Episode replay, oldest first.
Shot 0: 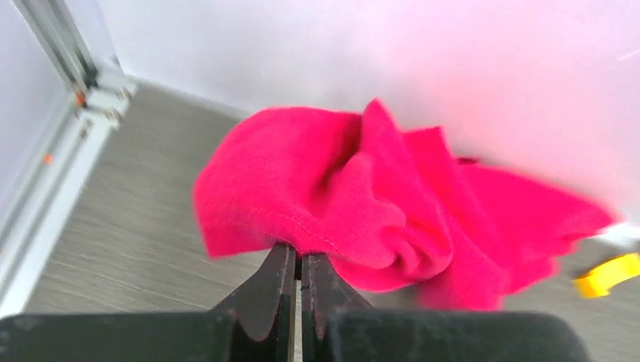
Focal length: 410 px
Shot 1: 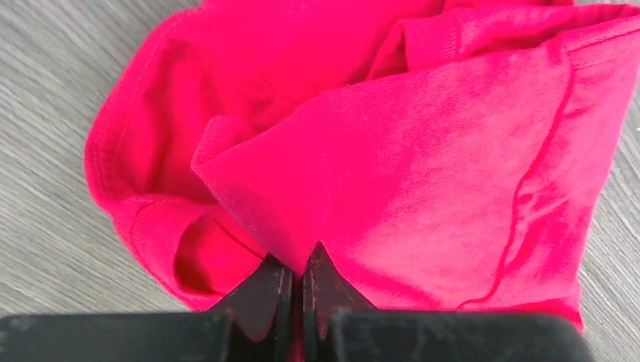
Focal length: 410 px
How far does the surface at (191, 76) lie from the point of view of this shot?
15.8 centimetres.
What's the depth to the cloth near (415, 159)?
16.7 centimetres.
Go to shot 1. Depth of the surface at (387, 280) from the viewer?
19.0 centimetres.
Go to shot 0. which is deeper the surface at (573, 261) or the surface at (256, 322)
The surface at (573, 261).
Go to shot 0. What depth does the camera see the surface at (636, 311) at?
49.7 centimetres.
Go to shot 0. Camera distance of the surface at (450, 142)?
46.1 centimetres.
